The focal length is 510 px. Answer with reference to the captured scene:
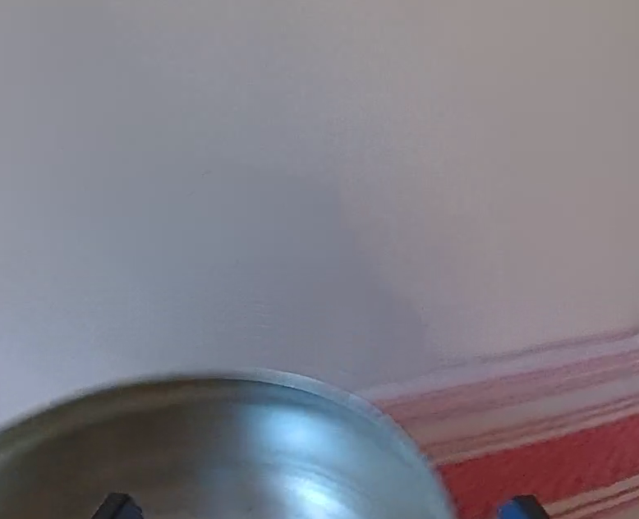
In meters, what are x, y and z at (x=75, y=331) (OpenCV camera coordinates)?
(-0.165, 0.043, 0.312)

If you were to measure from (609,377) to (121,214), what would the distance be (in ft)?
1.12

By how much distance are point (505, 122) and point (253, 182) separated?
0.17 m

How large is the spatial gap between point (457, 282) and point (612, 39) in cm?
23.3

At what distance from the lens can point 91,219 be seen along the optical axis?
299 millimetres

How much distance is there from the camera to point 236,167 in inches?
12.03

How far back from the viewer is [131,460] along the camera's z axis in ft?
0.80

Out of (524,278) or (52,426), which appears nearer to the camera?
(52,426)

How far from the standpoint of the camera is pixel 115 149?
0.957ft

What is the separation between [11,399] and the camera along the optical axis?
1.030ft

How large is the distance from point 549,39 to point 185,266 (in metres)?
0.30

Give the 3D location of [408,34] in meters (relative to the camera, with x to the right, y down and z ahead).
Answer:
(0.056, -0.147, 0.299)

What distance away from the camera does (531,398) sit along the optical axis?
292 mm

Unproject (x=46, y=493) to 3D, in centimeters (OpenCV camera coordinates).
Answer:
(-14.6, 11.7, 21.7)

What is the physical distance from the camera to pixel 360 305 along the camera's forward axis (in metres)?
0.34

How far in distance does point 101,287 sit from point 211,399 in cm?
11.5

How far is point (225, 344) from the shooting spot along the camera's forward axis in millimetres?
328

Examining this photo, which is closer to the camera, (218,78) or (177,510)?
(177,510)

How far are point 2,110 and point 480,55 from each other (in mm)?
312

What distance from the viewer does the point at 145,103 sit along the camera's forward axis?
28.8cm

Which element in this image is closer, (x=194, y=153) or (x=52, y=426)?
(x=52, y=426)
